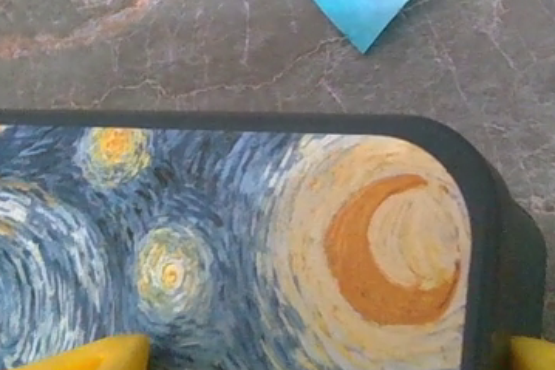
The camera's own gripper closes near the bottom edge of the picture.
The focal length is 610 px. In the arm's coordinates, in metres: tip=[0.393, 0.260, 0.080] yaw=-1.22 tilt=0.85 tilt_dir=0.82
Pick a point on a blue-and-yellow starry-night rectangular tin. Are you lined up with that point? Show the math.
Blue-and-yellow starry-night rectangular tin: pixel (184, 239)
Spot straight below the gripper: (331, 368)
Error right in the image ≈ -0.019 m
Error up in the image ≈ 0.020 m
Image right, in the arm's axes = (cos(yaw), sin(yaw)) = (cos(-1.22), sin(-1.22)) = (0.344, -0.939)
Image up, in the arm's axes = (-sin(yaw), cos(yaw)) = (0.939, 0.344)
Move = error right × image right + error up × image up = -0.019 × (0.344, -0.939) + 0.020 × (0.939, 0.344) = (0.012, 0.025) m
Goal = tip + move = (0.393, 0.260) + (0.012, 0.025) = (0.405, 0.285) m
Length of the move = √(0.012² + 0.025²) = 0.028 m
Lined up (within 0.02 m)? 0.028 ≥ 0.02, so no
